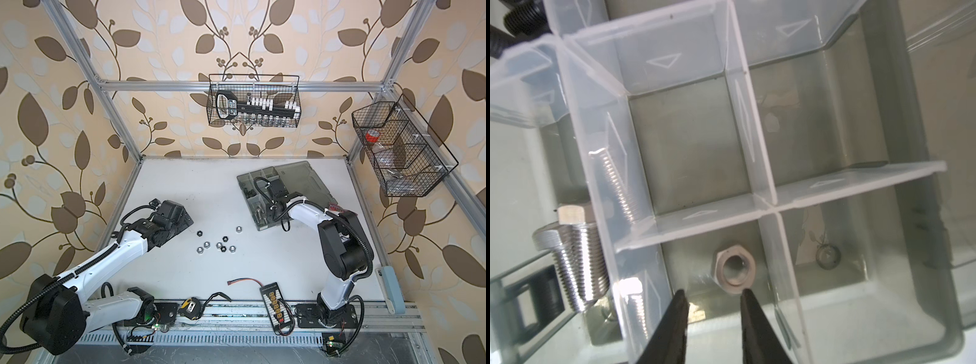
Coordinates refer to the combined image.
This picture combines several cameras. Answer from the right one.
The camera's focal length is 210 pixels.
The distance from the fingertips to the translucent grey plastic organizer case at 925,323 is 10 cm.
